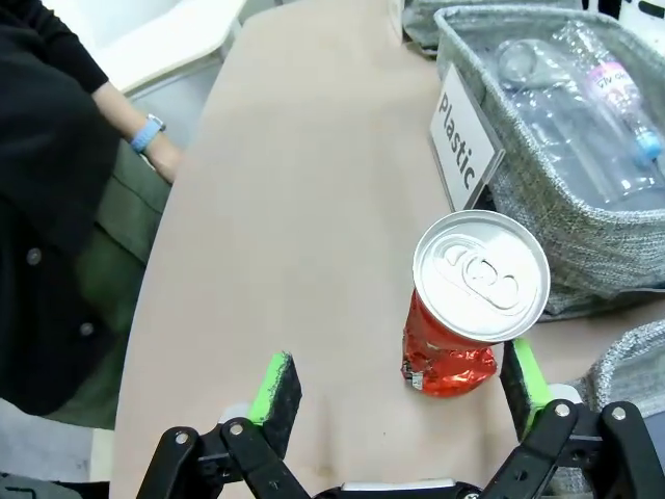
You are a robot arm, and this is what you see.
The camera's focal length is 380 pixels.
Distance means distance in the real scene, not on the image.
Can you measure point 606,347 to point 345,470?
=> 18.8 centimeters.
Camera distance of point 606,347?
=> 19.9 centimeters.
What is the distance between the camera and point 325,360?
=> 25.2 centimeters.
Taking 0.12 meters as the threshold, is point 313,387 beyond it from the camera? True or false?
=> True.
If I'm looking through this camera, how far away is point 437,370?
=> 19.2 centimeters.
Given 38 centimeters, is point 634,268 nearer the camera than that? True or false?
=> True.
